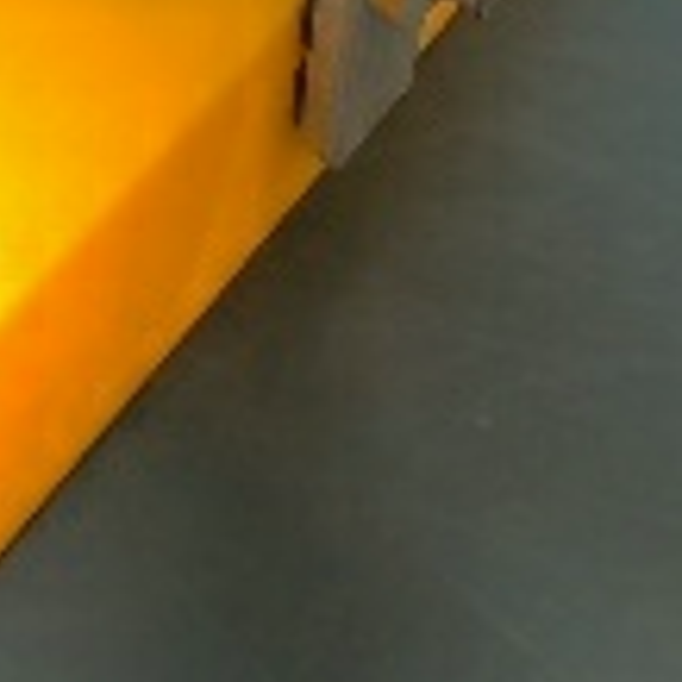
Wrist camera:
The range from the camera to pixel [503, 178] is 16 centimetres.
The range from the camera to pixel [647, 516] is 14 centimetres.
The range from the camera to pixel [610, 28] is 18 centimetres.
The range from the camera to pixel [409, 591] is 13 centimetres.
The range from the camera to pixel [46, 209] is 10 centimetres.
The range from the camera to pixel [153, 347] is 13 centimetres.
